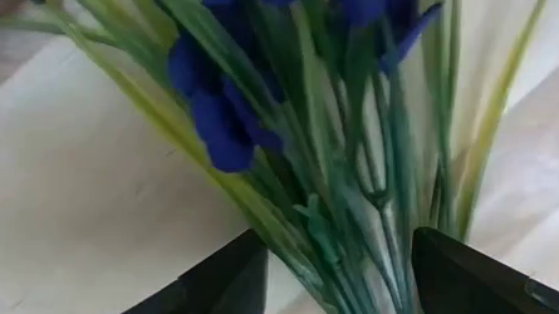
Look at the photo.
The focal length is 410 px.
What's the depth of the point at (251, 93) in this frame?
Approx. 8.7 cm
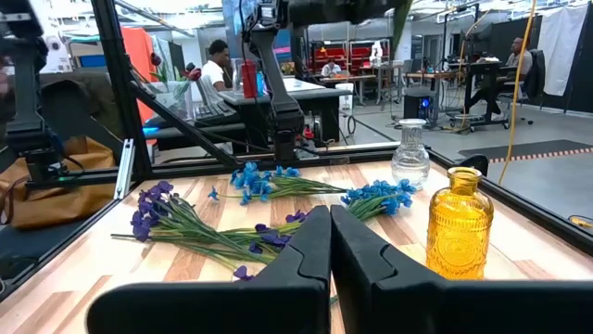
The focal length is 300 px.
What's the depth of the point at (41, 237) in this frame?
Approx. 132.8 cm
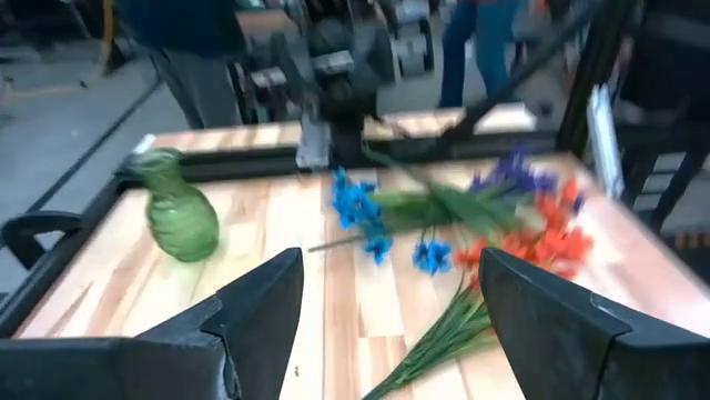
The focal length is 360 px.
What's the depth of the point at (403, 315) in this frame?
Approx. 36.9 cm
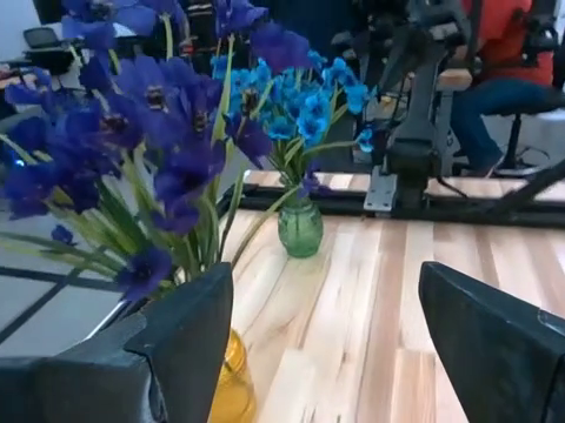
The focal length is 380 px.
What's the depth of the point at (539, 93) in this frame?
Approx. 206.6 cm
